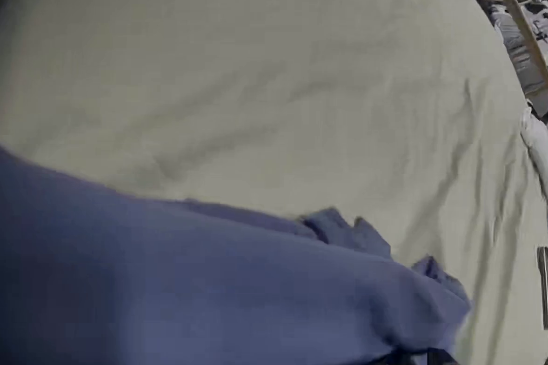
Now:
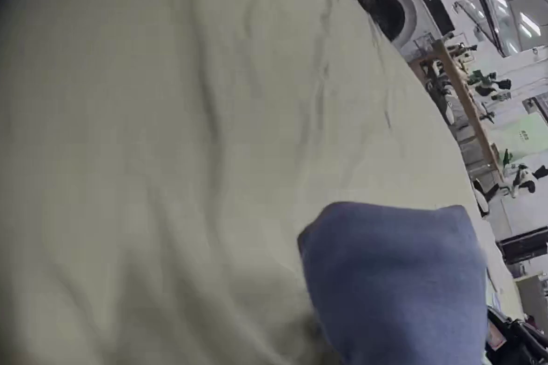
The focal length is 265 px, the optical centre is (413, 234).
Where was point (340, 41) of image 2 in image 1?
out of view
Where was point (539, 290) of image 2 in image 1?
out of view
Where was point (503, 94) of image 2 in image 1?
out of view
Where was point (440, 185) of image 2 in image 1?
[470, 43]
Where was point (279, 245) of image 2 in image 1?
out of view
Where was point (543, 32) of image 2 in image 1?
out of view
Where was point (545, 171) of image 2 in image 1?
out of view
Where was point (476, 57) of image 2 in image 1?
out of view
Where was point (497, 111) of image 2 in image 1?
out of view
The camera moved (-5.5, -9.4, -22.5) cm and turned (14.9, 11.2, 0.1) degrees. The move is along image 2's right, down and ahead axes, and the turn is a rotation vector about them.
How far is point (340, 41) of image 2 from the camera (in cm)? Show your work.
Match in image 1: out of view, so can't triangulate
Depth by eye ≈ 37.4 cm
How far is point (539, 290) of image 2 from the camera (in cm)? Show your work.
Match in image 1: out of view, so can't triangulate
Depth by eye ≈ 349.6 cm
